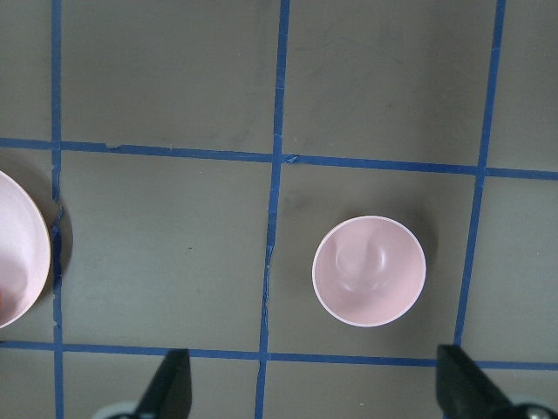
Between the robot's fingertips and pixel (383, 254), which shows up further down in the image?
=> the robot's fingertips
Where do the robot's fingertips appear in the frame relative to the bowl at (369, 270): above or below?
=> below
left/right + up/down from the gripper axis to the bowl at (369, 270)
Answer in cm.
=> right by 8.9, down by 4.4
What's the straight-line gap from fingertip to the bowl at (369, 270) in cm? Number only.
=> 32.8
